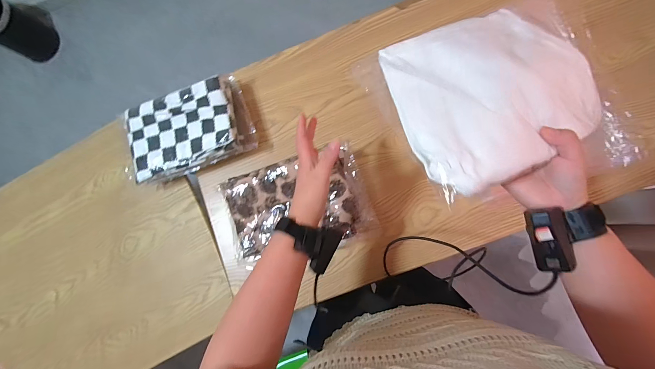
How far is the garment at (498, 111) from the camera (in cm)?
34.3
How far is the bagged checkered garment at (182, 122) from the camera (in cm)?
64.0
